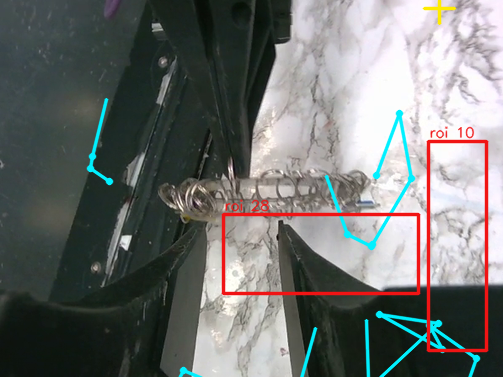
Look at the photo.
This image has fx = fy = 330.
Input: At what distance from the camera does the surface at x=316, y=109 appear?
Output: Looks like 0.332m.
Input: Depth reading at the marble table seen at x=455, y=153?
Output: Estimated at 0.297m.
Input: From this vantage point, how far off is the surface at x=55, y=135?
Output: About 0.395m.
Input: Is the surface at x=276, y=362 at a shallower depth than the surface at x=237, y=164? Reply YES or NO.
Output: NO
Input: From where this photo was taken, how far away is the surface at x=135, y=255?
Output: That's 0.351m.
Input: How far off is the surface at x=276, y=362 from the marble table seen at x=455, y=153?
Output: Estimated: 0.252m.
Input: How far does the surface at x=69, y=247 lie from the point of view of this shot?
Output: 0.366m, roughly.
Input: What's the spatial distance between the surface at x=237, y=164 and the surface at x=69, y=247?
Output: It comes to 0.286m.
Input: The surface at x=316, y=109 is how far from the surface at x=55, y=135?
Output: About 0.307m, straight-line.
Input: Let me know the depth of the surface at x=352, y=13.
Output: 0.340m, roughly.
